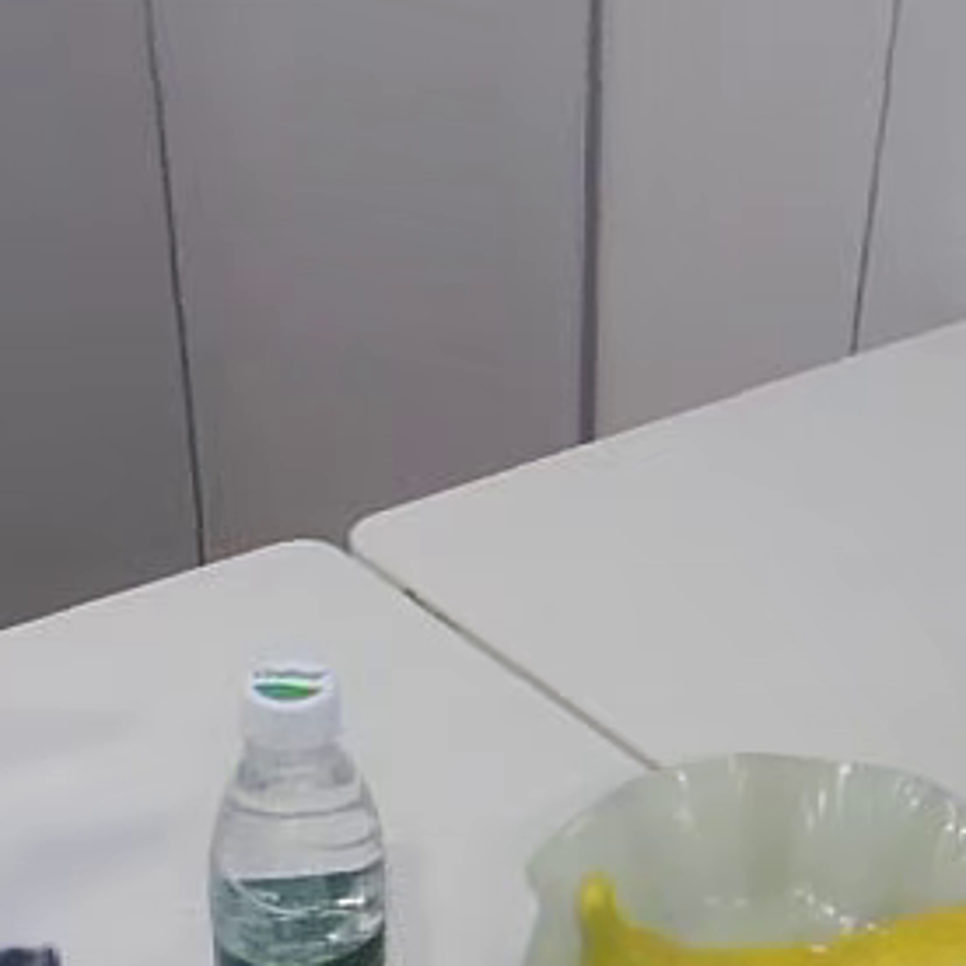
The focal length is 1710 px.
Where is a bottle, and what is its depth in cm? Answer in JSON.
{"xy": [295, 869], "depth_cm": 56.4}
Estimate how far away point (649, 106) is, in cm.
161.7
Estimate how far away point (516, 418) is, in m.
1.788
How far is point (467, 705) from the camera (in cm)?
86.9
